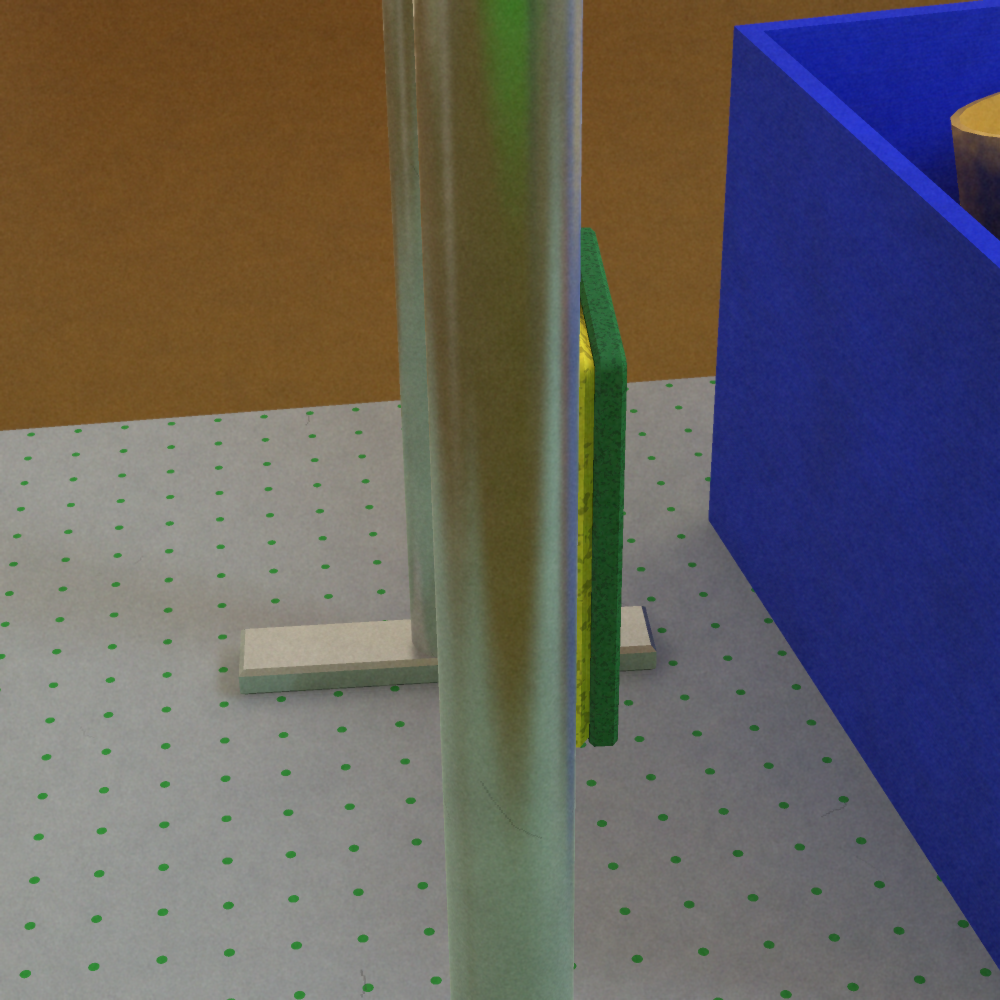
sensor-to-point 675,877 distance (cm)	66.5
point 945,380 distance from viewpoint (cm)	60.2
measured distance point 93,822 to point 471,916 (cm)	31.9
